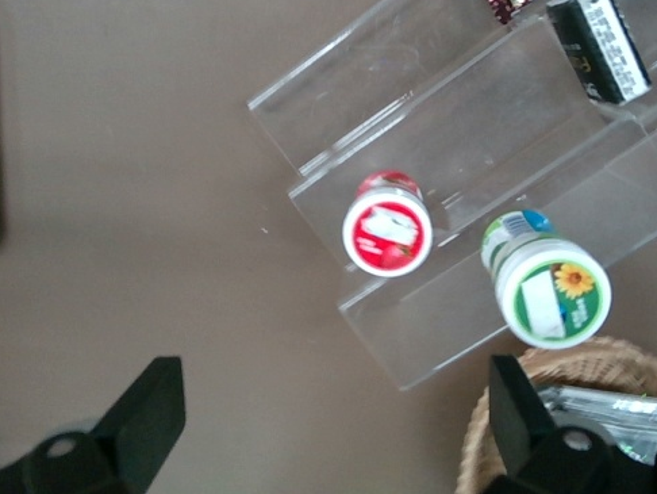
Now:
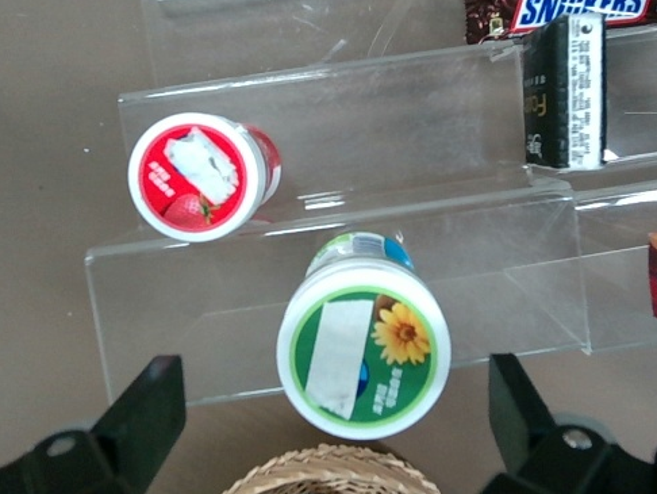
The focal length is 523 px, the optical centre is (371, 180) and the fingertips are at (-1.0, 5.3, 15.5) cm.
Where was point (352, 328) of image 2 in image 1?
[544, 290]
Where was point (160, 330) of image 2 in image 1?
[406, 331]
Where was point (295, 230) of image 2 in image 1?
[457, 234]
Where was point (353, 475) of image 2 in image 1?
[563, 360]
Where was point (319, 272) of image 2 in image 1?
[505, 267]
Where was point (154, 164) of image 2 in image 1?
[360, 239]
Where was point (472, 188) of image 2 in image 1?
[560, 142]
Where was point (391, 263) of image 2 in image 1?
[544, 239]
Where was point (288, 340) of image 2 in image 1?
[511, 313]
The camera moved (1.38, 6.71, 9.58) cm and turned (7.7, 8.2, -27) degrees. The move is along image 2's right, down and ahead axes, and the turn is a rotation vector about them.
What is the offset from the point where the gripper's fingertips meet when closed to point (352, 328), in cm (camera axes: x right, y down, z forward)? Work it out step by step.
Match in image 1: (544, 290)
Lens distortion: small
Without the rotation = (544, 290) rotated by (-7.7, -8.2, 27) degrees = (387, 411)
Parallax in y = 411 - 328 = 83 px
Pixels from centre = 411 - 180 = 231 px
Depth = (focal length * move down - pixels from centre * move ahead) / parallax = (523 * 6.71 - 231 * 9.58) / 83 = (3509.33 - 2212.98) / 83 = 1296.35 / 83 = 15.6 cm
Right of the camera = (x - centre x) * depth / focal length = (352 - 371) * 15.6 / 523 = -0.6 cm
Down from the camera = (y - centre y) * depth / focal length = (328 - 180) * 15.6 / 523 = 4.4 cm
Offset = (right, down, depth) - fingertips = (-0.6, 4.4, 15.6) - (-1.0, 5.3, 15.5) = (0.4, -0.9, 0.1) cm
Would closing now pinch that exact spot? yes
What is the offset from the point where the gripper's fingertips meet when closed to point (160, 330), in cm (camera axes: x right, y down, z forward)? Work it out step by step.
Match in image 1: (406, 331)
Lens distortion: small
Without the rotation = (406, 331) rotated by (-7.7, -8.2, 27) degrees = (240, 392)
Parallax in x = 240 - 160 = 80 px
Pixels from centre = 240 - 371 = -131 px
Depth = (focal length * move right - pixels from centre * move ahead) / parallax = (523 * 1.38 - (-131) * 9.58) / 80 = (721.74 - (-1254.98)) / 80 = 1976.72 / 80 = 24.7 cm
Right of the camera = (x - centre x) * depth / focal length = (160 - 371) * 24.7 / 523 = -10.0 cm
Down from the camera = (y - centre y) * depth / focal length = (330 - 180) * 24.7 / 523 = 7.1 cm
Offset = (right, down, depth) - fingertips = (-10.0, 7.1, 24.7) - (-1.0, 5.3, 15.5) = (-9.0, 1.8, 9.2) cm
Would closing now pinch that exact spot? no
